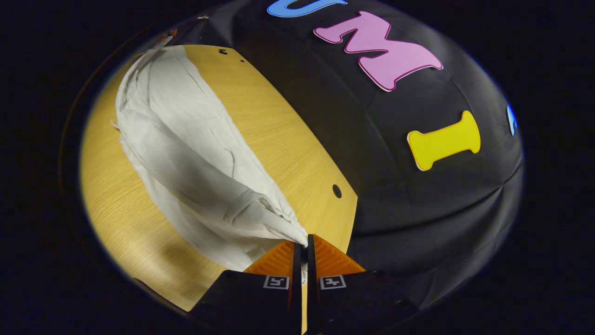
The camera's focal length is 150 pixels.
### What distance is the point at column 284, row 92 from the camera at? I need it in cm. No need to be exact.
Approximately 55 cm.

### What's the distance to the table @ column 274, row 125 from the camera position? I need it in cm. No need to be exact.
Approximately 44 cm.

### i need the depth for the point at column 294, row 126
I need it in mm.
Approximately 520 mm.

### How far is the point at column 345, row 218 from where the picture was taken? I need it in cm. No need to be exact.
Approximately 49 cm.

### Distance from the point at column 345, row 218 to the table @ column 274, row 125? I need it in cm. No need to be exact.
Approximately 43 cm.

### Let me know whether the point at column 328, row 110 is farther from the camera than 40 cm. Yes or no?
Yes.

